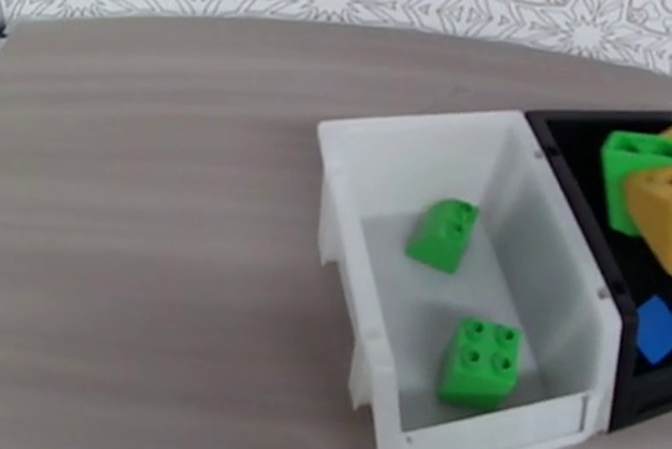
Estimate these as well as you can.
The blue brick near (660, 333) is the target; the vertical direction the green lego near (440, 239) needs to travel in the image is down.
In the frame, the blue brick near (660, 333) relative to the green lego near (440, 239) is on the right.
